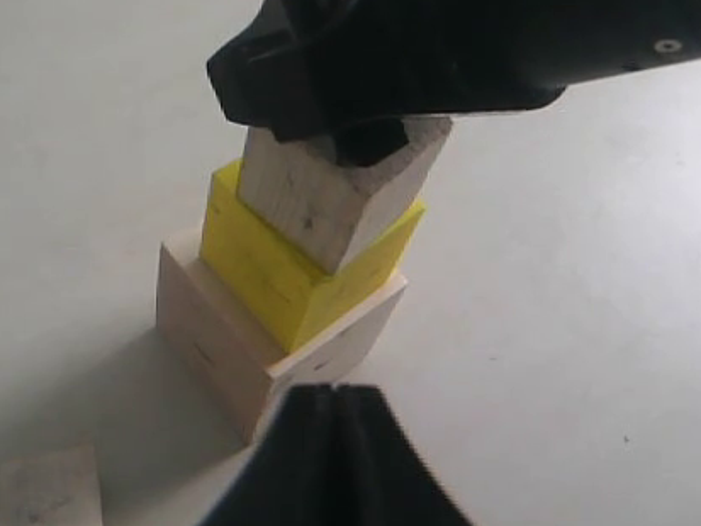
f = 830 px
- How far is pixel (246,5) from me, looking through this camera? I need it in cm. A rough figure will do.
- 56 centimeters
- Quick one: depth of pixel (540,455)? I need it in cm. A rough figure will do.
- 43 centimeters
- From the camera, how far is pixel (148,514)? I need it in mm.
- 380 millimeters
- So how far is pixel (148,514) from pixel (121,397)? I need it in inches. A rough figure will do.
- 2 inches
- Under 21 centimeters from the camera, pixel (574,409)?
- no
